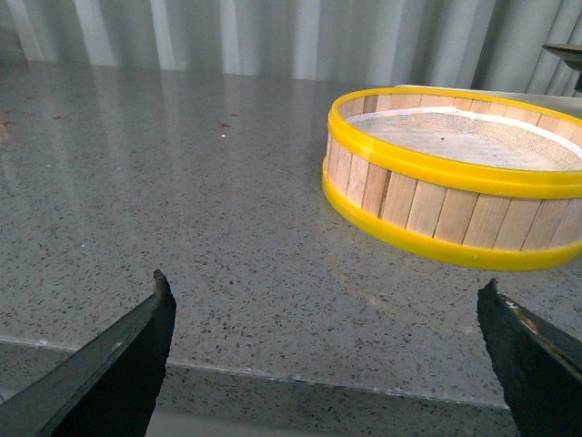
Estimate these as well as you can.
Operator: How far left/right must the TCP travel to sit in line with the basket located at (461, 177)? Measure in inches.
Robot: 3.4 in to the right
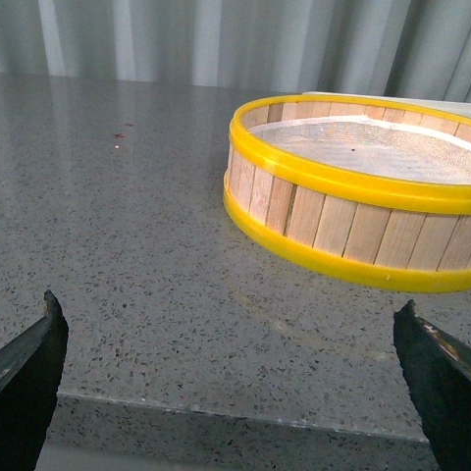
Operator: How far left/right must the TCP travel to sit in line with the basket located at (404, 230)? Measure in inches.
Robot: 4.2 in to the right
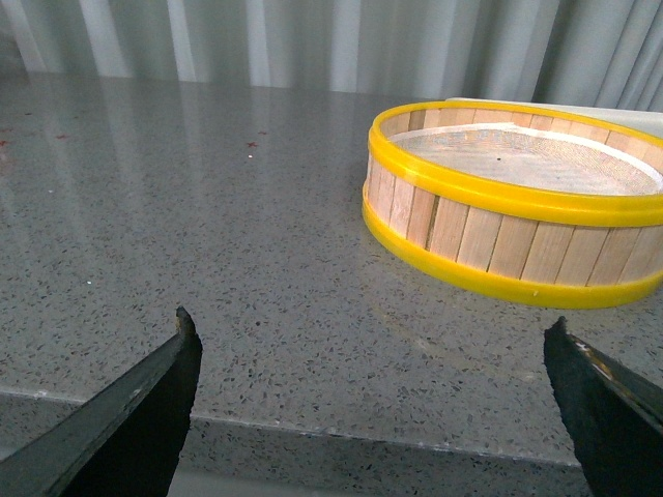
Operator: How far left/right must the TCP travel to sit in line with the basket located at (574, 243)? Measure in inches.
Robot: 4.6 in to the right
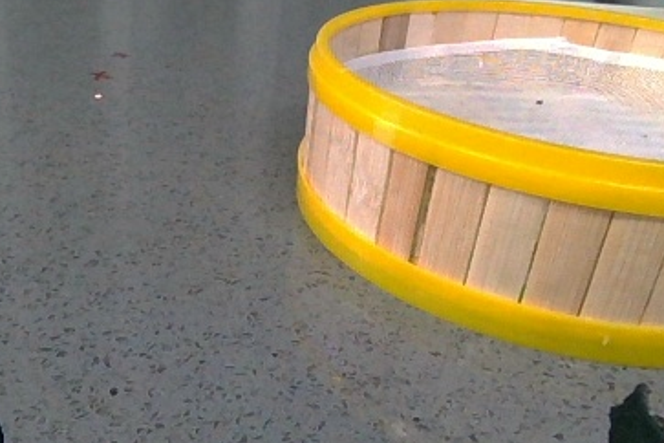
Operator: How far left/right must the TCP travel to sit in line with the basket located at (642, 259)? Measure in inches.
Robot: 4.3 in to the right
